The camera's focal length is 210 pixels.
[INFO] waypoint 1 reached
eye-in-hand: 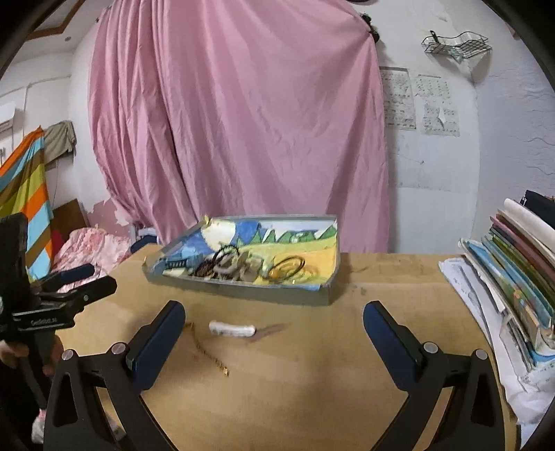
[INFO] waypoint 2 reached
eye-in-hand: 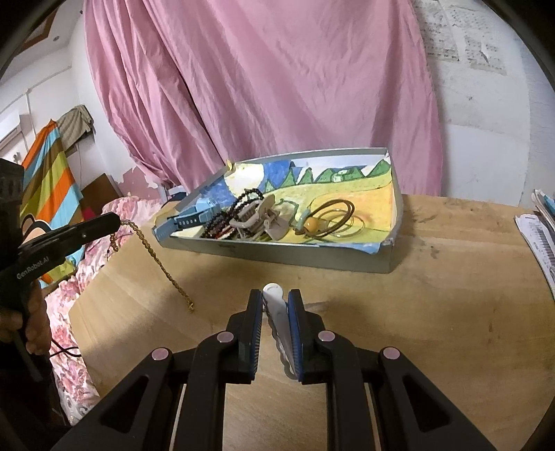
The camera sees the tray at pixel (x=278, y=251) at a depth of 0.204 meters.
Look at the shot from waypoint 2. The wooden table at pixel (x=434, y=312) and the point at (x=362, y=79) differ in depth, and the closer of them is the wooden table at pixel (x=434, y=312).
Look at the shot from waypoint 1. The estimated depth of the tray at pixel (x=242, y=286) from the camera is 0.283 meters.
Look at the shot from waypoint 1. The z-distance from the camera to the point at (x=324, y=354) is 0.201 meters.
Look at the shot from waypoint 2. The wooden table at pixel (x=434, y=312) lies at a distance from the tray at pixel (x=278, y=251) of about 0.152 meters.
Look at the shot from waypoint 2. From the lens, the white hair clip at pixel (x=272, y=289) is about 0.120 meters away.
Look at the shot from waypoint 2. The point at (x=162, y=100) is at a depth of 0.708 meters.
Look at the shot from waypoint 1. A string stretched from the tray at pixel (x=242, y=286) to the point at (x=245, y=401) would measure 0.154 meters.
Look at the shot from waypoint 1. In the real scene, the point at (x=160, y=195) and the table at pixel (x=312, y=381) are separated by 0.989 meters, point to point.
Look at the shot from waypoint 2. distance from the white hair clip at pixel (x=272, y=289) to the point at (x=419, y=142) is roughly 0.756 meters
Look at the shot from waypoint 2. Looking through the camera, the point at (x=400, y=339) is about 0.124 meters away.
